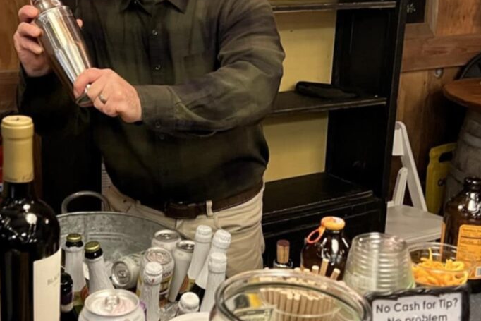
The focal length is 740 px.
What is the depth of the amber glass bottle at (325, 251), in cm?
114.6
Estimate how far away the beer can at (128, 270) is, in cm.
128.2
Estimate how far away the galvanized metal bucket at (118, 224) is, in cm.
147.6
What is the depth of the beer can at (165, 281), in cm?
127.3
